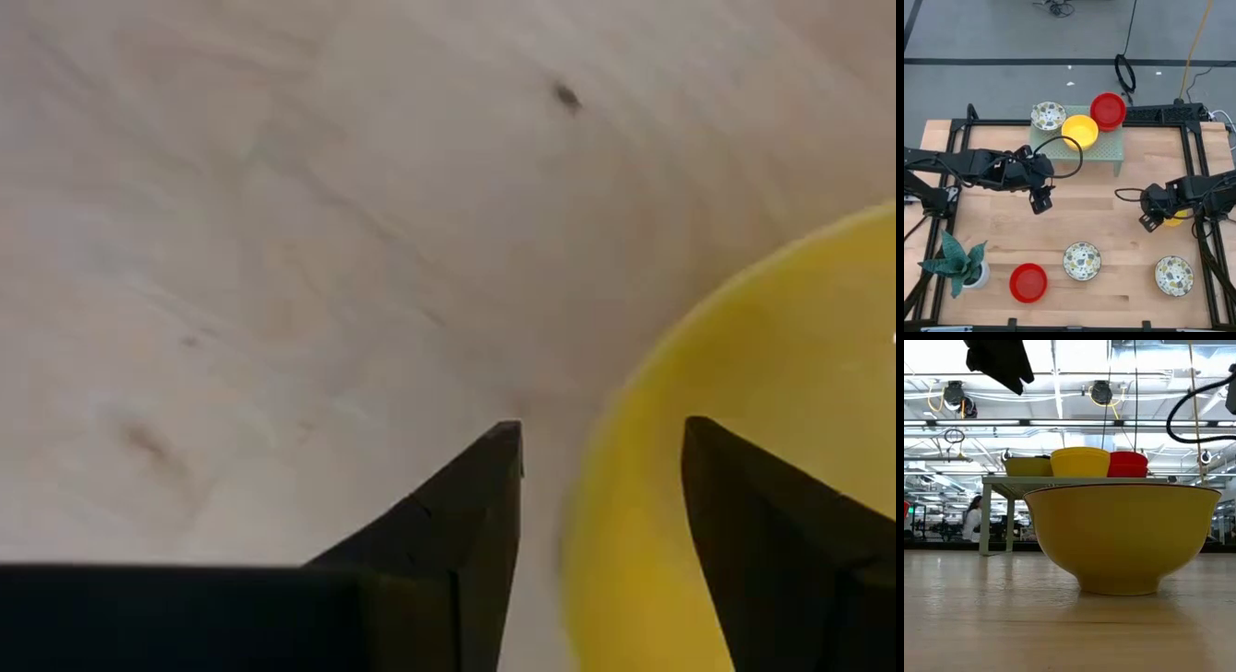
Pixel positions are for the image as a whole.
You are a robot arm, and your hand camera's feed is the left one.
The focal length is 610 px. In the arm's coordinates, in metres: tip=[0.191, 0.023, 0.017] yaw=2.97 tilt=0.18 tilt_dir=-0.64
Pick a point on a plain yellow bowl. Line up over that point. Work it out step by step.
Plain yellow bowl: at (856, 411)
Going straight down, the gripper lands at: (603, 398)
Gap right in the image ~ 0.052 m
Gap up in the image ~ -0.001 m
Image right, in the arm's axes = (cos(yaw), sin(yaw)) = (cos(2.97), sin(2.97)) = (-0.985, 0.171)
Image up, in the arm's axes = (-sin(yaw), cos(yaw)) = (-0.171, -0.985)
Move = gap right * image right + gap up * image up = 0.052 * (-0.985, 0.171) + (-0.001) * (-0.171, -0.985) = (-0.051, 0.010) m
New position = tip + move = (0.191, 0.023) + (-0.051, 0.010) = (0.140, 0.033) m
Length of the move = sqrt((-0.051)**2 + 0.010**2) = 0.052 m
Already lined up (within 0.02 m)? 0.052 >= 0.02, so no
